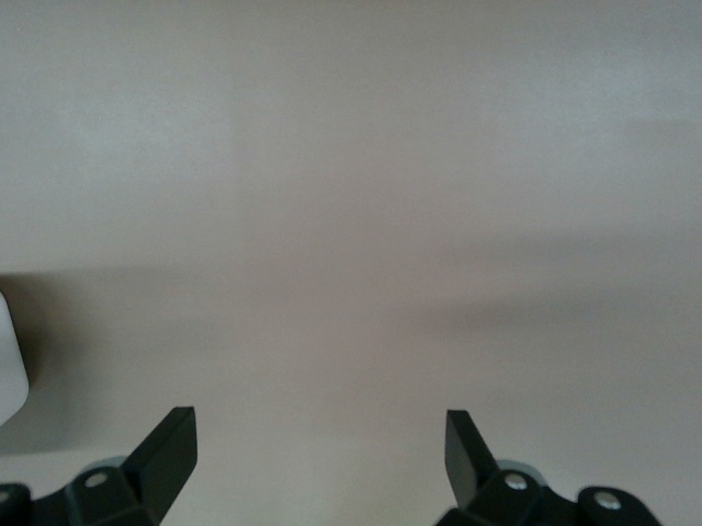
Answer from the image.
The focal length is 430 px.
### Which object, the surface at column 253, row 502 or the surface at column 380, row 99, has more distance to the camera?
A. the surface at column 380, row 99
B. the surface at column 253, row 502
B

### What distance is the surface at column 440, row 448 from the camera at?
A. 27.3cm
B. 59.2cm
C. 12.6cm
B

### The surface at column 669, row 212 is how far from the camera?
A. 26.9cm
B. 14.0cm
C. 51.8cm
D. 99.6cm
C

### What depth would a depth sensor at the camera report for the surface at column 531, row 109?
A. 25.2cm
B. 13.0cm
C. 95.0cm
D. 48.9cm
D

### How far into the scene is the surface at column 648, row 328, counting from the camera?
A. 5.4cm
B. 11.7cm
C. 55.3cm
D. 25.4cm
C

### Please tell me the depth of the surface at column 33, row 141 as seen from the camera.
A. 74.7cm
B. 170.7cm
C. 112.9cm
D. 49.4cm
D

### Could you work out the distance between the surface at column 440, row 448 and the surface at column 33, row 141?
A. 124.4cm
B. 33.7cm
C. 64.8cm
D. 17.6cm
C

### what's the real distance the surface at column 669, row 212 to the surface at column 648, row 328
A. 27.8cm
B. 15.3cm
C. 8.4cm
B

